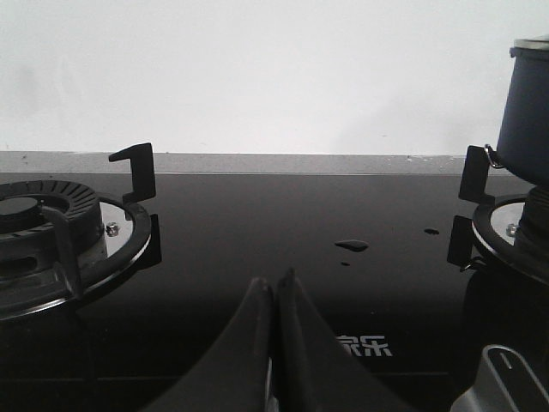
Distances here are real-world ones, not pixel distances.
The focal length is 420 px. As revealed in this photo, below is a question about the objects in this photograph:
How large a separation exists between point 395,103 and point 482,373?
1.419 ft

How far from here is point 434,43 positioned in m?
0.524

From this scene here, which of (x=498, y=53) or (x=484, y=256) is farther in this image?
(x=498, y=53)

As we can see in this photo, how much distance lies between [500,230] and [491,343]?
0.452 ft

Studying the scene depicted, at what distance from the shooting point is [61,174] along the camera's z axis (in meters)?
0.471

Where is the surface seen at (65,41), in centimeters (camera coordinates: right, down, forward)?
(-24.9, -17.2, 50.3)

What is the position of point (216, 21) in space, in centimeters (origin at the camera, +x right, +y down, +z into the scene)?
(-7.0, -19.8, 50.4)

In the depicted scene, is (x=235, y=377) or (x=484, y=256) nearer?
(x=235, y=377)

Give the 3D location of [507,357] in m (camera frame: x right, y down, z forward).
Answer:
(0.093, 0.068, 0.170)

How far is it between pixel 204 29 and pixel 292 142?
179mm

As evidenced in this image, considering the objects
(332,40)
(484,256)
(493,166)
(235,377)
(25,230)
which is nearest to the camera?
(235,377)

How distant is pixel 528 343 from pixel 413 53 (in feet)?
1.283

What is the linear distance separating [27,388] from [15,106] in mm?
439

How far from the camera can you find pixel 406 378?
8.08 inches

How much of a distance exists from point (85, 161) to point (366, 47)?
37.4 cm

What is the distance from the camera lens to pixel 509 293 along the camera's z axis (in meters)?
0.272

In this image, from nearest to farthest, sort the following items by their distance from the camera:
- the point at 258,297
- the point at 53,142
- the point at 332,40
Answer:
the point at 258,297 < the point at 332,40 < the point at 53,142

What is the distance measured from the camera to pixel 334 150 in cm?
57.1

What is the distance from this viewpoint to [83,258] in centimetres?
29.3

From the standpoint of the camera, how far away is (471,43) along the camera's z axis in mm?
525

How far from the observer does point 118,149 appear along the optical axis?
560 mm

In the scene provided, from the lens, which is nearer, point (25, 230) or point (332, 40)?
point (25, 230)

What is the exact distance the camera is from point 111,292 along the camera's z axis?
26.9cm
